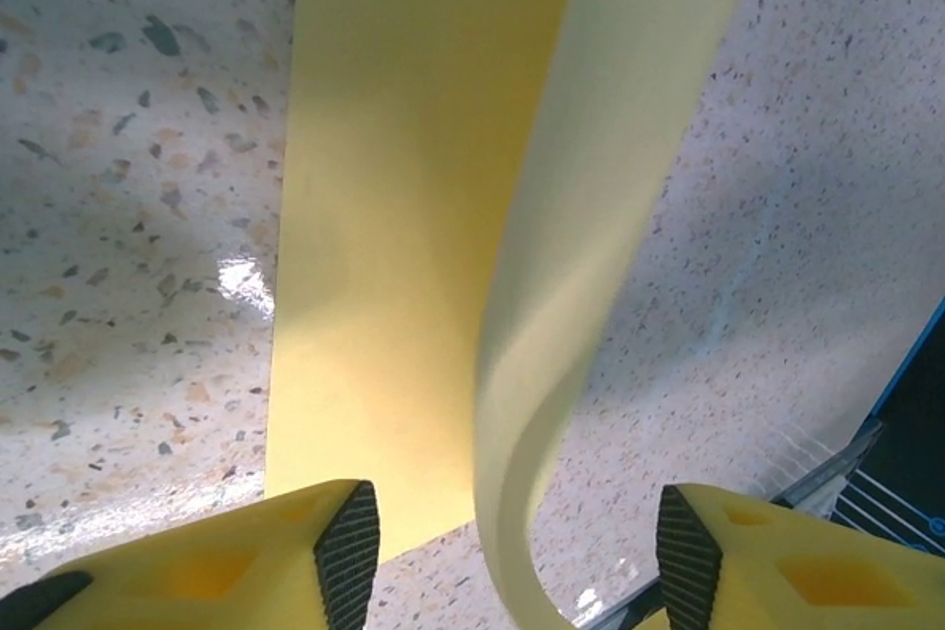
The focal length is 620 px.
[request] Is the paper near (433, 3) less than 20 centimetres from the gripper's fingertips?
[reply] Yes
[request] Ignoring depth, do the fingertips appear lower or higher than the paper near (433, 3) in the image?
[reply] Lower
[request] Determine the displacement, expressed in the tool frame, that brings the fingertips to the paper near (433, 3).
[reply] Left: 1.4 centimetres, up: 6.8 centimetres, forward: 3.9 centimetres
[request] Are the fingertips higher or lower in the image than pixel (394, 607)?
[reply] Higher
